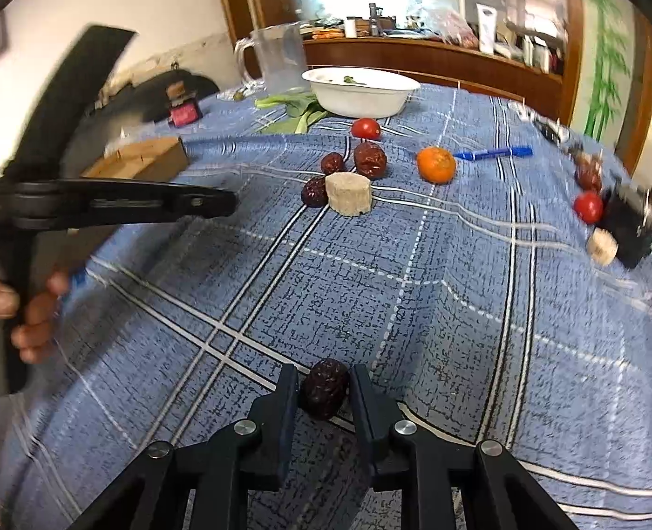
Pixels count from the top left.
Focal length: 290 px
Q: I'd like the distance from the camera to the spot at (348, 441).
Options: 10.3cm | 6.8cm
A: 10.3cm
Q: Depth-wise, the spot at (453, 346) or the spot at (405, 468): which comes first?
Options: the spot at (453, 346) | the spot at (405, 468)
A: the spot at (405, 468)
Q: The spot at (453, 346) to the spot at (121, 440), how far?
Options: 84.7cm | 18.6cm | 30.9cm | 51.1cm
A: 18.6cm
Q: What's the as-the-crow-flies distance from the spot at (407, 302) to the spot at (405, 468)?
Options: 19.8cm | 40.1cm | 9.7cm
A: 9.7cm
Q: Compute the depth of the spot at (78, 321) in camera coordinates.
Options: 16.5cm | 4.2cm | 8.3cm
A: 16.5cm
Q: From the viewpoint of this shot, is the spot at (121, 440) under 20cm away?
Options: Yes | No
A: Yes
Q: Is the spot at (541, 388) more distant from the camera than 20cm?
Options: No | Yes
A: No
Q: What's the camera's distance to the spot at (407, 302)?
Options: 14.8cm | 32.0cm
A: 14.8cm
